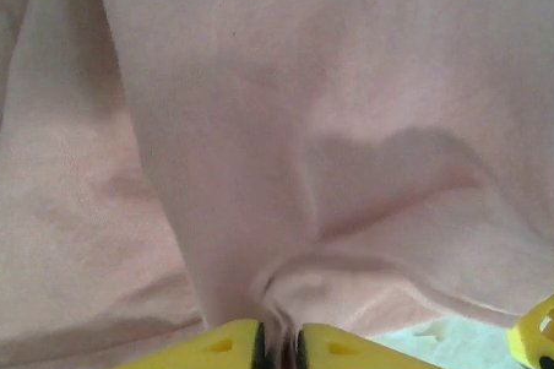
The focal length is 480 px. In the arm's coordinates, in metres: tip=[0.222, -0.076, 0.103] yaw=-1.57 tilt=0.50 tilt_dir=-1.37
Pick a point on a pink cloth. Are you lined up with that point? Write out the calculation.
Pink cloth: at (196, 98)
Going straight down, the gripper lands at: (270, 331)
Gap right in the picture ≈ 0.006 m, ignoring height (the point only appears left of the landing spot because of the viewpoint)
Gap up in the picture ≈ 0.036 m
Picture right, in the arm's axes = (cos(yaw), sin(yaw)) = (cos(-1.57), sin(-1.57)) = (0.001, -1.000)
Picture up, in the arm's axes = (-sin(yaw), cos(yaw)) = (1.000, 0.001)
Move = gap right · picture right + gap up · picture up = 0.006 · (0.001, -1.000) + 0.036 · (1.000, 0.001) = (0.036, -0.006) m
Goal = tip + move = (0.222, -0.076) + (0.036, -0.006) = (0.258, -0.082) m
Distance to move = √(0.036² + (-0.006)²) = 0.036 m
Lined up (within 0.02 m)? 0.036 ≥ 0.02, so no
